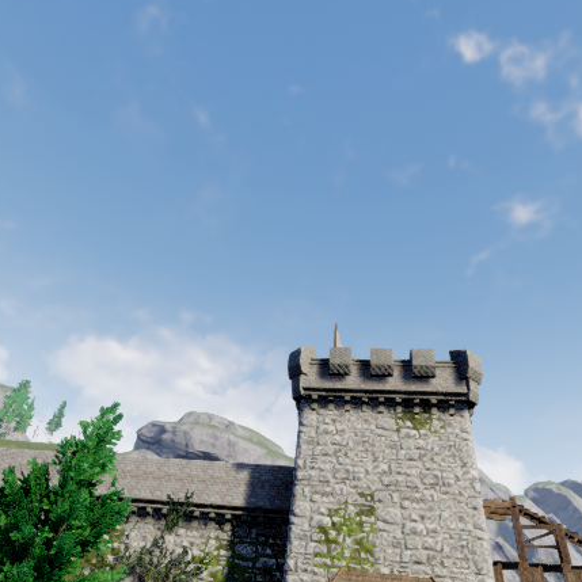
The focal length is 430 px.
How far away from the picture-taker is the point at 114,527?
8295 millimetres

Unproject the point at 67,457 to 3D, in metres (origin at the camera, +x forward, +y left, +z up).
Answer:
(8.36, 4.34, -3.30)

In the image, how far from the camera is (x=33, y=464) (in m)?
8.28

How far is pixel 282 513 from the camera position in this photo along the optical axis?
2483cm

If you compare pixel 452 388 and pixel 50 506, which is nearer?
pixel 50 506

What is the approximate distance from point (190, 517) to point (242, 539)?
3.50 metres

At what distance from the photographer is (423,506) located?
2179 cm

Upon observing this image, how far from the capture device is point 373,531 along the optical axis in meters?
21.4

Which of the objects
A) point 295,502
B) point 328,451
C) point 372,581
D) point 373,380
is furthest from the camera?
point 373,380

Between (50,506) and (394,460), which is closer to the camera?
(50,506)

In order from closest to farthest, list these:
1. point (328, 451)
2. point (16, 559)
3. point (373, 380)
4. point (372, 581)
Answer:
point (16, 559), point (372, 581), point (328, 451), point (373, 380)

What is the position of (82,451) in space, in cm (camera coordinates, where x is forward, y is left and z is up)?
(885, 429, -336)

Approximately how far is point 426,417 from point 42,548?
72.2 ft

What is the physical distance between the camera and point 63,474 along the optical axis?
8.31 m

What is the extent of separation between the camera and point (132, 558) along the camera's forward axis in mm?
24691

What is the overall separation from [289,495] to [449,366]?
12.4 m

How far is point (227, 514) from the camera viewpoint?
2521cm

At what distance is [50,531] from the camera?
786cm

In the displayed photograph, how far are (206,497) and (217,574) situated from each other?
414 centimetres

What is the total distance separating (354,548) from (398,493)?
3562mm

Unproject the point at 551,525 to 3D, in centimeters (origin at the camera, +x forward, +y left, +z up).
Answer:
(2288, -1417, -1288)

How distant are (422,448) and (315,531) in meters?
7.31
